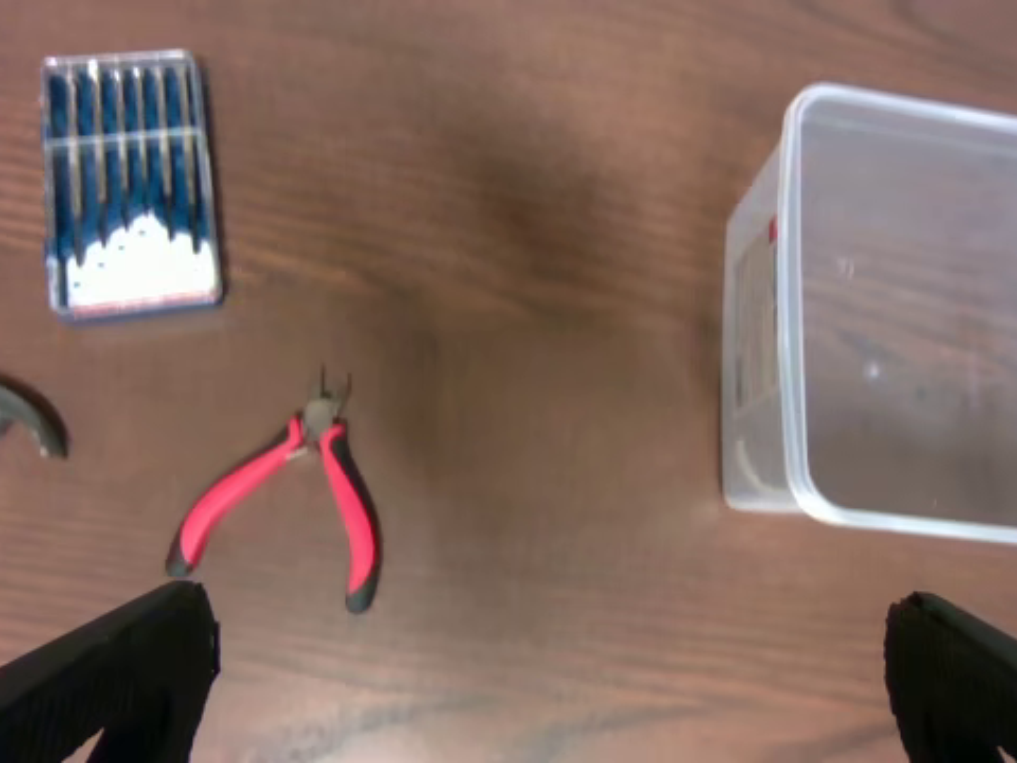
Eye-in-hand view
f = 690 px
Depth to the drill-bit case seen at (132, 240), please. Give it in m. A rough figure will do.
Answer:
The depth is 0.32 m.
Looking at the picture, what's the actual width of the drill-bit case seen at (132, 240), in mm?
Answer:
My estimate is 73 mm.
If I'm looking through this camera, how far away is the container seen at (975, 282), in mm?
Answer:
The container seen at (975, 282) sits about 390 mm away.
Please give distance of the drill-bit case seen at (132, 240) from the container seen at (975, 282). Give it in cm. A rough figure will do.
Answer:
The distance is about 45 cm.
